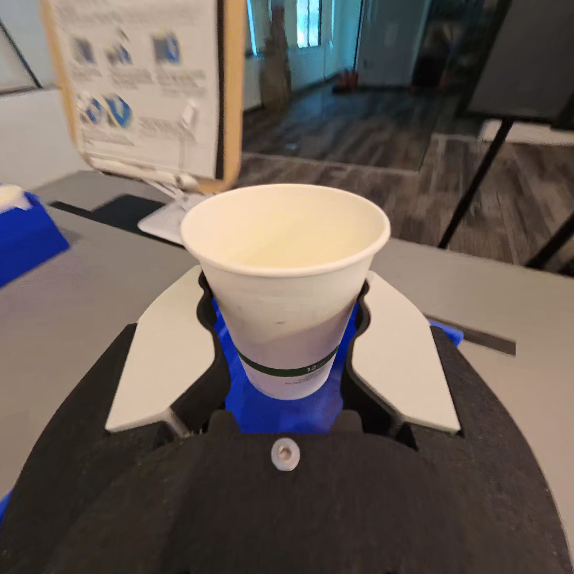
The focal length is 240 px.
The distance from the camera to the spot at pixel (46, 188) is 67 cm.
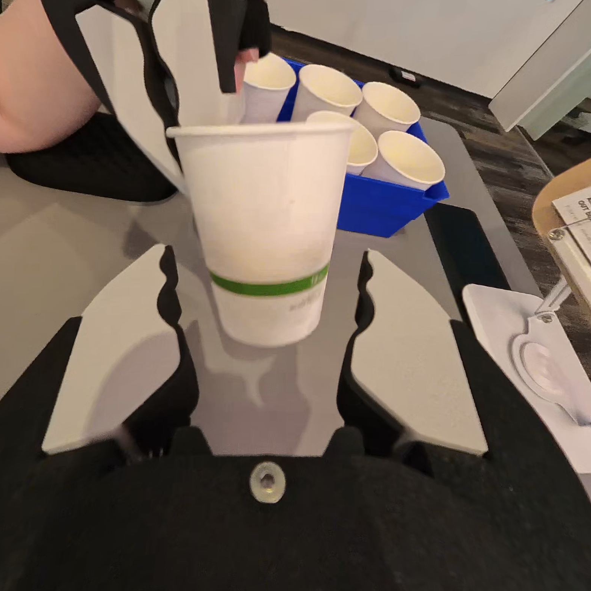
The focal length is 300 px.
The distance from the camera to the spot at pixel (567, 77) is 249 cm.
